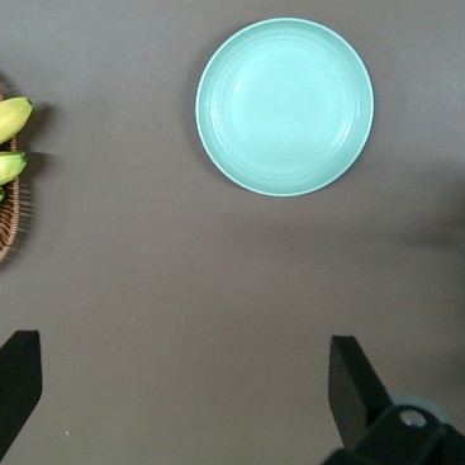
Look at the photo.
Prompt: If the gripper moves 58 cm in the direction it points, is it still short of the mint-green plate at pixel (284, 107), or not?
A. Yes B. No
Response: B. No

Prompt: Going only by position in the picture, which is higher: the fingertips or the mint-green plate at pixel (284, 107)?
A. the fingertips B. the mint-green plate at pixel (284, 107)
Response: B. the mint-green plate at pixel (284, 107)

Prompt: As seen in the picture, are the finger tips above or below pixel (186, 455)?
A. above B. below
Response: A. above

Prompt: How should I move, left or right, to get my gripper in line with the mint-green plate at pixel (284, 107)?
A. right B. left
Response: A. right

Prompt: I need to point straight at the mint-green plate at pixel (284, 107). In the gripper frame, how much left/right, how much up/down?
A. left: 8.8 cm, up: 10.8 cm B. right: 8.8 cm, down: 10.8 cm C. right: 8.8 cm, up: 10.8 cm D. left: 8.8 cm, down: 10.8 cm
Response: C. right: 8.8 cm, up: 10.8 cm

